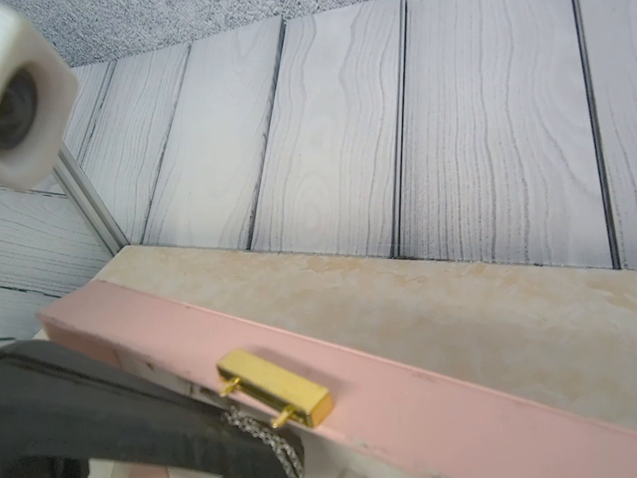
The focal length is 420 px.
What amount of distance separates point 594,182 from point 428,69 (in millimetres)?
170

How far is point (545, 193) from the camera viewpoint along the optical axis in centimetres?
37.7

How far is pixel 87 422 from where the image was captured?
74 millimetres

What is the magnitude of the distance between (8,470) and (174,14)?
0.504 meters

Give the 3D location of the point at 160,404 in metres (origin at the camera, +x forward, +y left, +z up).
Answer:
(0.086, 0.034, -0.033)

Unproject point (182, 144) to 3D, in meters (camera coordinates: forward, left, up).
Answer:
(0.552, 0.172, 0.106)

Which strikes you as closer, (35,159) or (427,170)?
(35,159)

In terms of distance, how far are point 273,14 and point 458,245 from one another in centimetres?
28.3

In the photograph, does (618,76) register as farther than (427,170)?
No

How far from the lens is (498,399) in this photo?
88mm

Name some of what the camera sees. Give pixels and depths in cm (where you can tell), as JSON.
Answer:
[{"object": "gold clasp", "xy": [275, 388], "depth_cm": 9.8}, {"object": "thin silvery jewelry chain", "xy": [288, 461]}]

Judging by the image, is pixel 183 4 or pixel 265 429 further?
pixel 183 4

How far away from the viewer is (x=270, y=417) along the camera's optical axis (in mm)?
97

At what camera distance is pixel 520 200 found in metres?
0.388

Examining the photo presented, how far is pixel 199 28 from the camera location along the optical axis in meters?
0.486

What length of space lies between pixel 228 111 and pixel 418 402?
0.463 m

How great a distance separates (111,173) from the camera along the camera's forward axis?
63.4 centimetres

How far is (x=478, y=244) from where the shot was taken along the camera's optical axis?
42.0 centimetres
